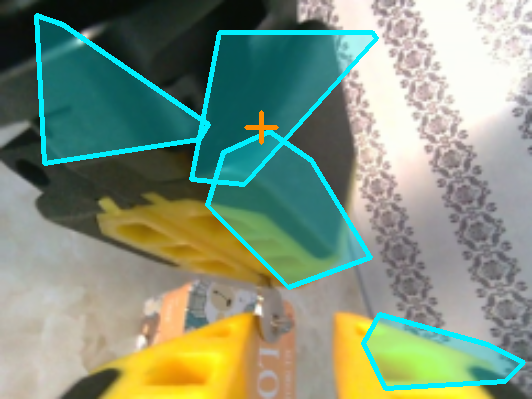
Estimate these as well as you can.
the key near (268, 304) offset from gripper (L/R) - Left by 0.8 centimeters
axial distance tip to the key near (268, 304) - 0.6 centimeters
